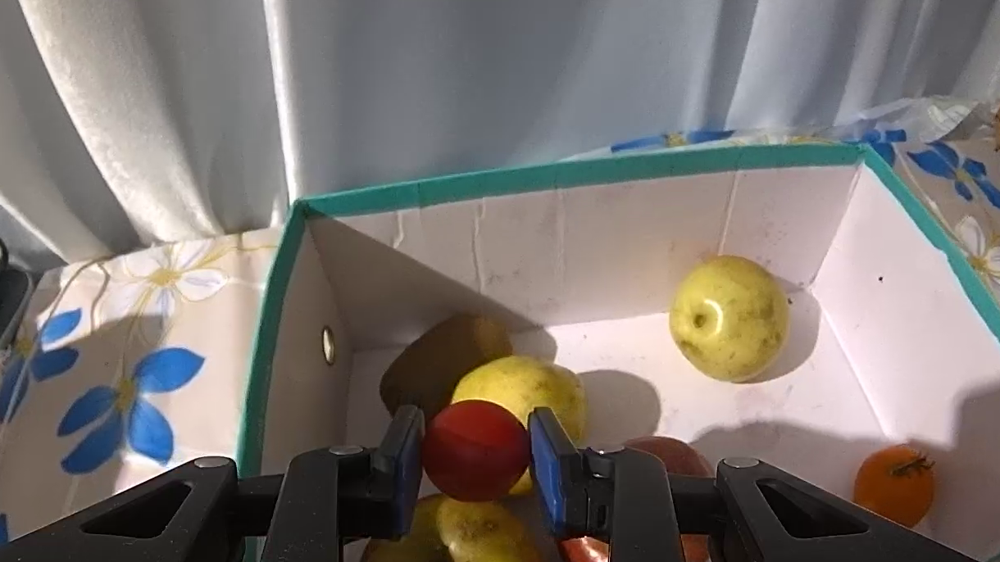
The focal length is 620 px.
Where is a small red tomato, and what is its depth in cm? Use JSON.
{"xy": [476, 444], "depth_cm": 13.1}
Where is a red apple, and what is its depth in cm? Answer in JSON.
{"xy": [585, 555], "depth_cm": 20.6}
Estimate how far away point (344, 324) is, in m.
0.320
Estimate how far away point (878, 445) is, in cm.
26.0
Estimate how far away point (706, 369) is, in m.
0.281
